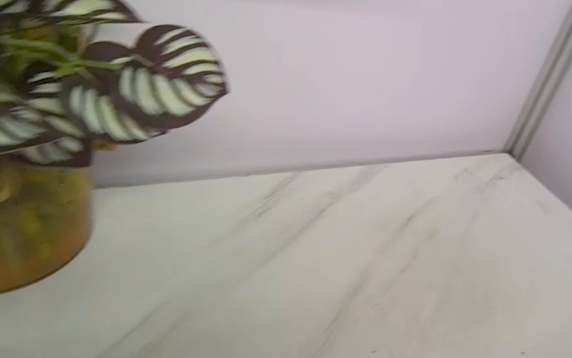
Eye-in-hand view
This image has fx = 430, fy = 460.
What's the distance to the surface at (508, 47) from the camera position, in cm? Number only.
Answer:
65.0
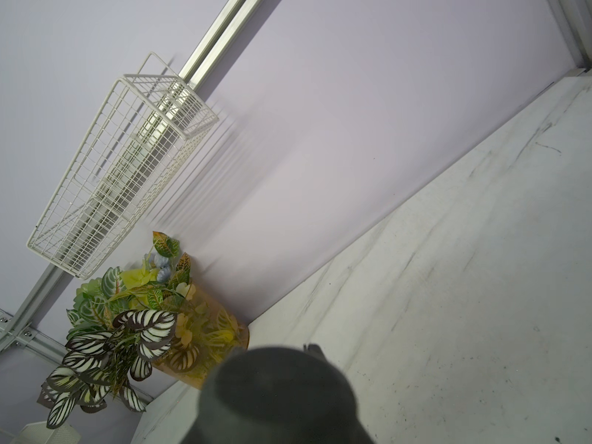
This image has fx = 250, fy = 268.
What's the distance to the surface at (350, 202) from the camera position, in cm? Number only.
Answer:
49.2
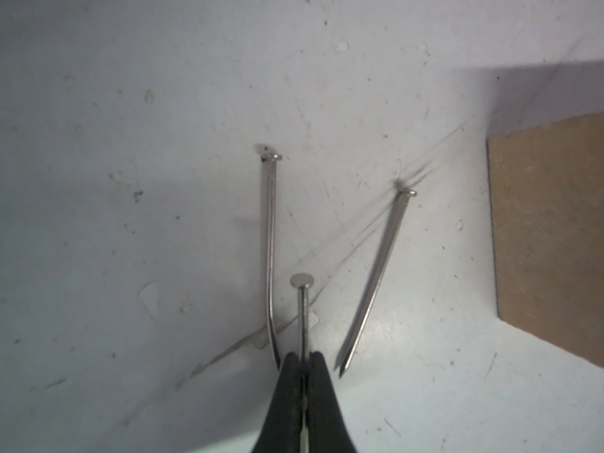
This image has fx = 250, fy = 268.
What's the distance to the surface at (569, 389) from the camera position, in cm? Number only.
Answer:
13.5
